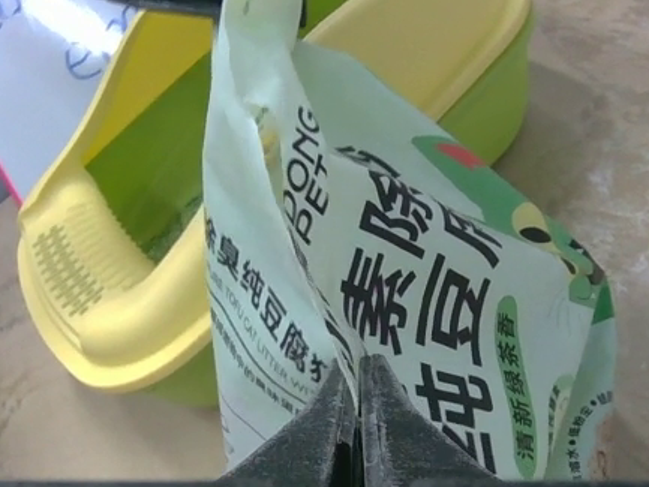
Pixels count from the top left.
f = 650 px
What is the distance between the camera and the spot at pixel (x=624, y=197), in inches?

~14.4 in.

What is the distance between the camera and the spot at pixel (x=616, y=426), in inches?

~11.2 in.

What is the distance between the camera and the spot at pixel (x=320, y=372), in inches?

~5.7 in.

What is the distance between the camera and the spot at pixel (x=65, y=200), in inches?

~19.3 in.

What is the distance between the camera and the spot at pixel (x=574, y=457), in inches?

~8.6 in.

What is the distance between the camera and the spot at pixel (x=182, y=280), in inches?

~12.9 in.

